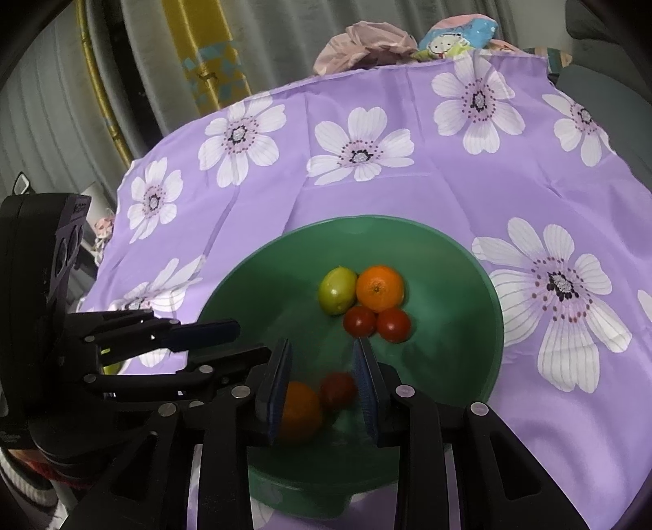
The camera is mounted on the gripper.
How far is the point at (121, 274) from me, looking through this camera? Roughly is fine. About 45 centimetres.
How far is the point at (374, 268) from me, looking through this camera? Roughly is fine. About 22 centimetres.
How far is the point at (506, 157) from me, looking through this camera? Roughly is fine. About 38 centimetres.
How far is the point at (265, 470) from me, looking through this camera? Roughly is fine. About 9 centimetres.
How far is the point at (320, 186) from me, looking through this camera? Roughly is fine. About 44 centimetres.
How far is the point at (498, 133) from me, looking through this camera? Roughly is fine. About 38 centimetres.
